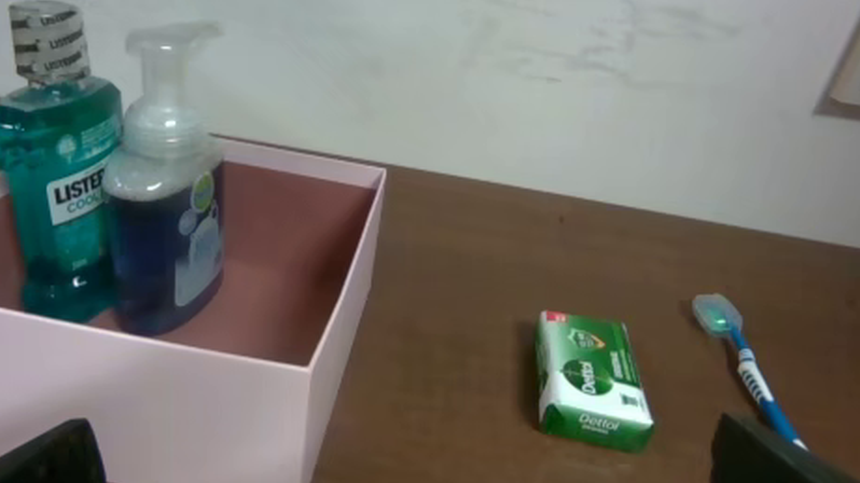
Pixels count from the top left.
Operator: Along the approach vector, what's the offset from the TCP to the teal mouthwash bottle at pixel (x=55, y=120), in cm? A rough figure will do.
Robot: 21 cm
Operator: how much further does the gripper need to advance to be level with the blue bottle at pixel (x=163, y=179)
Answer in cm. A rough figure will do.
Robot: 22 cm
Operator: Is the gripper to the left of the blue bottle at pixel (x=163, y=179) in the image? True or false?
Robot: False
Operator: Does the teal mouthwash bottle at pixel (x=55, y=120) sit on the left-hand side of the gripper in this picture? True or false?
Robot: True
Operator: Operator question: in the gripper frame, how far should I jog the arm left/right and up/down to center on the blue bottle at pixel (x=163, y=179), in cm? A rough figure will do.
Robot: 12 cm to the left and 3 cm down
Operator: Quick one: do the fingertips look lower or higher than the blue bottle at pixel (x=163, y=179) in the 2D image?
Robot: Lower
